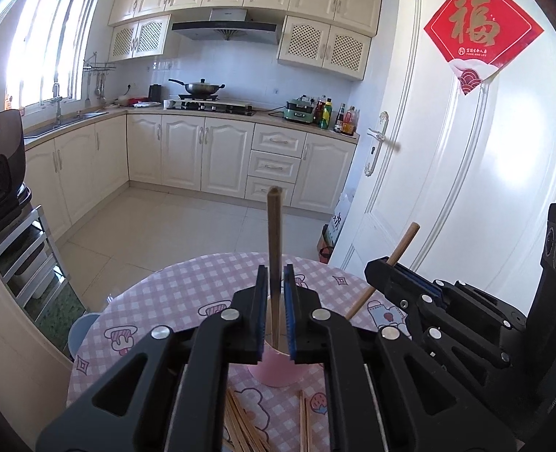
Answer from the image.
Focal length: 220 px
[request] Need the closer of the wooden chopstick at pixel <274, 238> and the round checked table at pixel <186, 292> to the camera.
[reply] wooden chopstick
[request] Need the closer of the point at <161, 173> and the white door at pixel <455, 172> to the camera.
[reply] white door at pixel <455, 172>
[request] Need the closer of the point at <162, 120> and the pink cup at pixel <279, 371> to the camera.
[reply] pink cup at pixel <279, 371>
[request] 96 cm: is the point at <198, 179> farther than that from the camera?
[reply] yes
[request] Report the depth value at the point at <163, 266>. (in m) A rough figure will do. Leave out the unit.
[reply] 1.21
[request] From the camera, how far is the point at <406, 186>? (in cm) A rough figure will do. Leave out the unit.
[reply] 58
